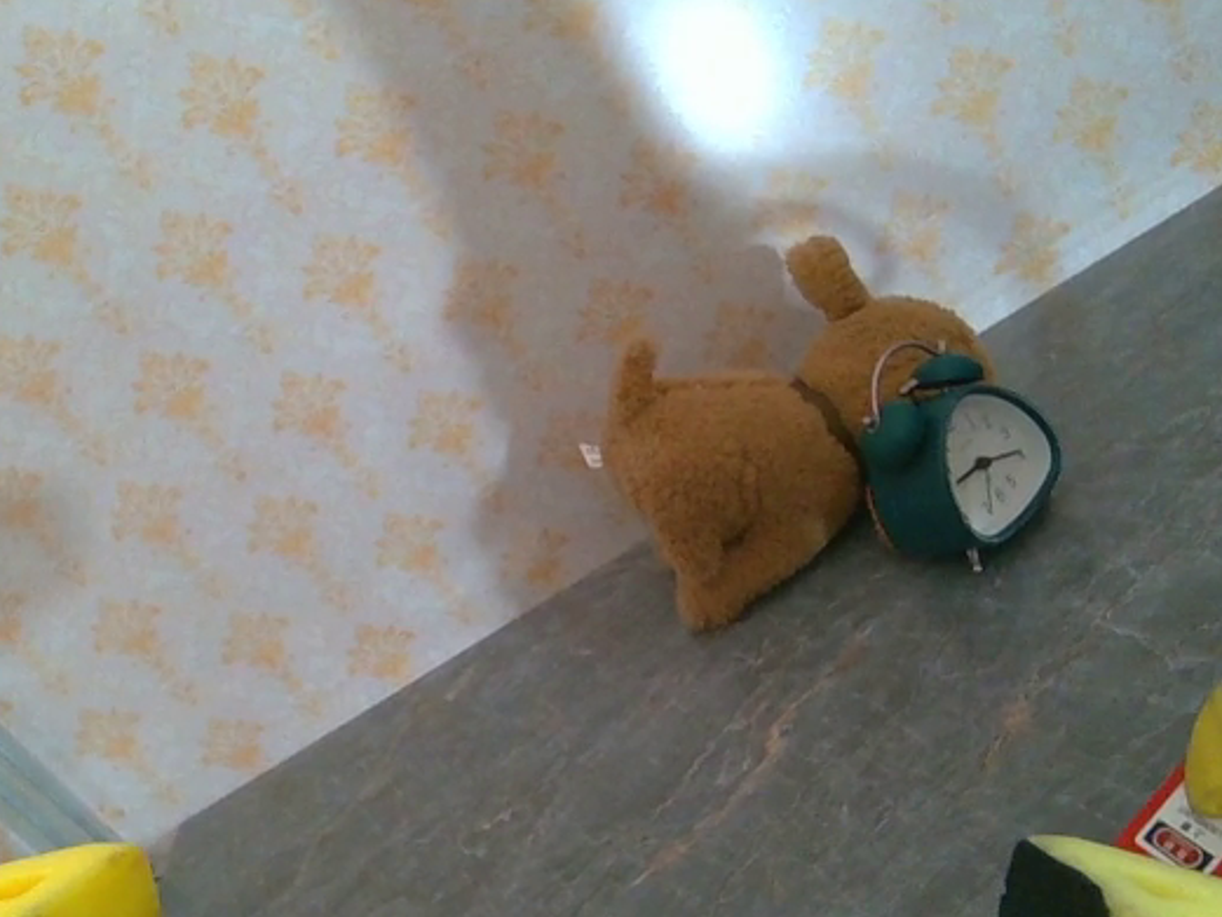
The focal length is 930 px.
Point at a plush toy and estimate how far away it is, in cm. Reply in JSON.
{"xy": [740, 465], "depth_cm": 51.6}
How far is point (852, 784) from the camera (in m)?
0.408
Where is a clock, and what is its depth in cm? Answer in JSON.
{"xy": [958, 453], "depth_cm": 46.1}
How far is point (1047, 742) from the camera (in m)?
0.370
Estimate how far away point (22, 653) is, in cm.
68.5
